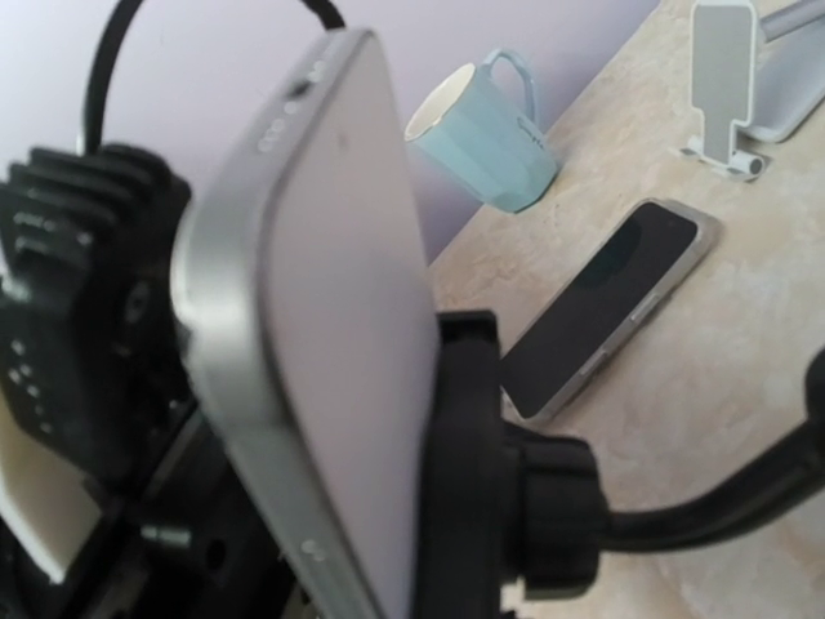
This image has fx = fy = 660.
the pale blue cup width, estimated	12.2 cm
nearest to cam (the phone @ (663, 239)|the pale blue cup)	The phone
